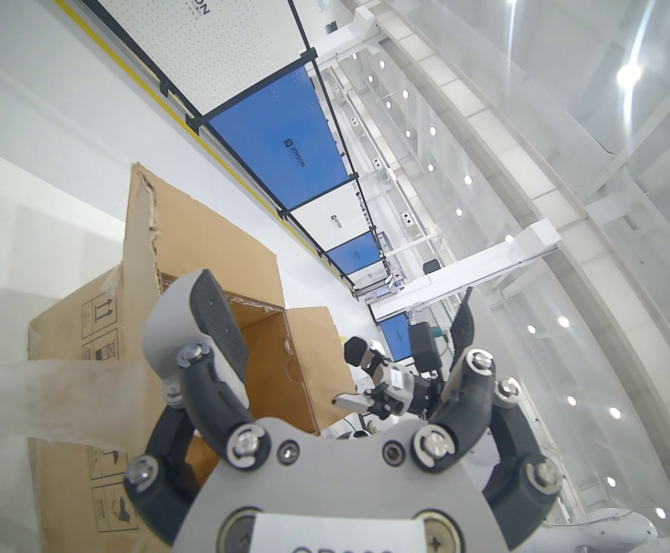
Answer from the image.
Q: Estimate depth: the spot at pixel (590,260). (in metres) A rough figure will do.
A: 4.1m
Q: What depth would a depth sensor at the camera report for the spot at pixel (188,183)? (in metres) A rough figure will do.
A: 1.7m
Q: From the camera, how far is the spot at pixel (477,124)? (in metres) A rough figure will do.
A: 5.0m
